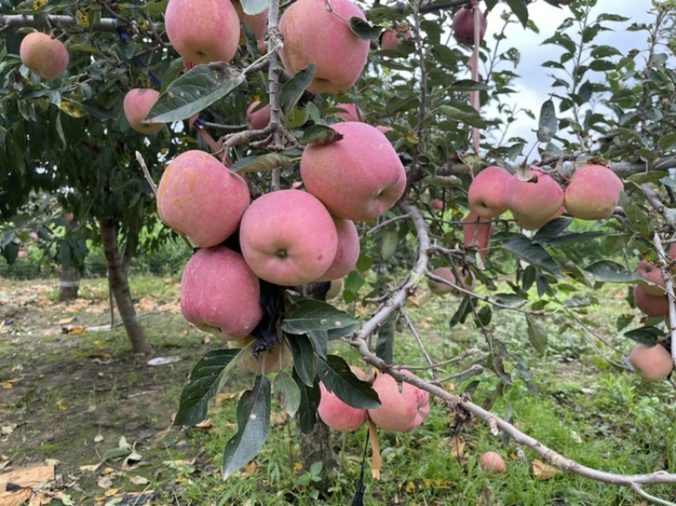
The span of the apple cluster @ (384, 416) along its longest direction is 14.1 centimeters.
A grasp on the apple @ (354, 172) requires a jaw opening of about 8.4 centimeters.
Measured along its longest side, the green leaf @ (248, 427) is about 9.4 centimeters.
